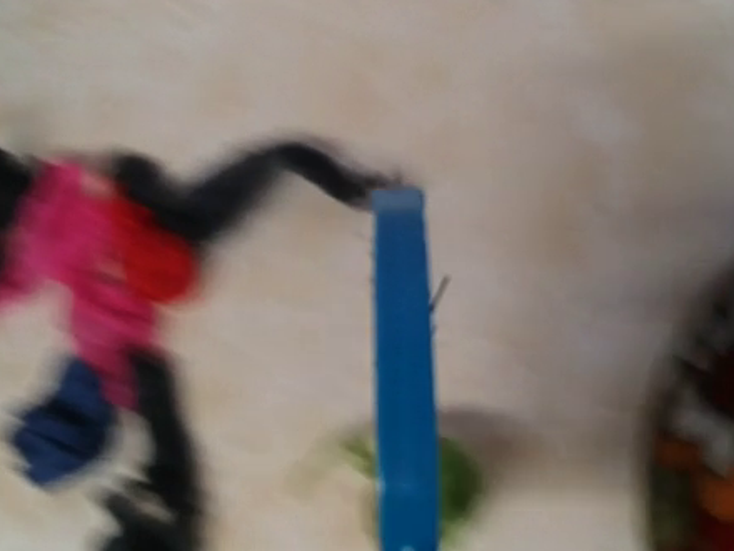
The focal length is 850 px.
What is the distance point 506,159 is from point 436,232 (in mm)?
33

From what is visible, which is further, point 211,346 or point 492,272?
point 211,346

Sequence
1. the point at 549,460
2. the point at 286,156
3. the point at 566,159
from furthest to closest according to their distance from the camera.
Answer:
the point at 286,156 → the point at 566,159 → the point at 549,460

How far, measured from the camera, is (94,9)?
1.249 ft

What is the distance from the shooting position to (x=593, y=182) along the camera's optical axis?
25.9 centimetres

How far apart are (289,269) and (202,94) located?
90mm

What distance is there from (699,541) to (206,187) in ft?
0.69

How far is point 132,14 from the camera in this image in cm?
36.8

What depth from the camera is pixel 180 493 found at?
0.946 ft

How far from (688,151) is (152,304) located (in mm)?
197

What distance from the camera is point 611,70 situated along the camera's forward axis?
26.5 cm

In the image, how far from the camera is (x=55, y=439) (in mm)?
306

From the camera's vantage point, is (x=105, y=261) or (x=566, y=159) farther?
(x=105, y=261)

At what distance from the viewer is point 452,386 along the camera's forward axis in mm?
262

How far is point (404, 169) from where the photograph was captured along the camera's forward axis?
11.35 inches

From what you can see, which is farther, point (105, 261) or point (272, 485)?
point (105, 261)

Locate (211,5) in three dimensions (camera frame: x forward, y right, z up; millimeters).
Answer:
(348, -67, 114)

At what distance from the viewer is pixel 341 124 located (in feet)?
1.00

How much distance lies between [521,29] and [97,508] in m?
0.23

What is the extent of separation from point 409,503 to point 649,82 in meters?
0.20

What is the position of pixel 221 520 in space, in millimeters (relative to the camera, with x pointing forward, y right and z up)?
(285, -50, -84)

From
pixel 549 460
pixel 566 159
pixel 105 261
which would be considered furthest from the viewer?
pixel 105 261

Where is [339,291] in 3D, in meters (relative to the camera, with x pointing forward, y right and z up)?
(0.287, -0.009, -0.005)
